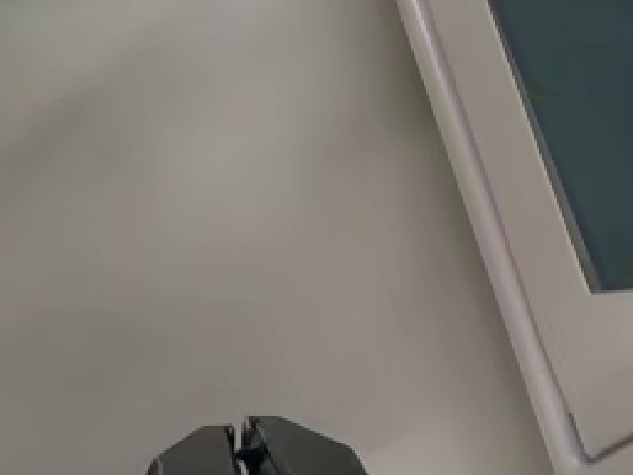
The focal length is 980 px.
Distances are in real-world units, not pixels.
Say how far the spot at pixel column 533, row 171 is from the spot at pixel column 513, row 198. around 0.6 cm
how far the spot at pixel column 427, row 75 from the spot at pixel column 503, row 190 around 3.2 cm
From the camera, how far is the spot at pixel column 232, row 163? around 22.3 cm
What is the distance between the camera and the spot at pixel column 503, row 190? around 19.7 cm
How far does the camera sit from the spot at pixel column 215, row 158? around 22.3 cm
Please give distance of the spot at pixel column 432, row 311 from the spot at pixel column 215, row 158. around 5.9 cm
distance from camera to the spot at pixel column 513, row 198? around 19.6 cm
does the spot at pixel column 427, row 75 exceed 50 cm in distance from the camera
Return a boolean. false
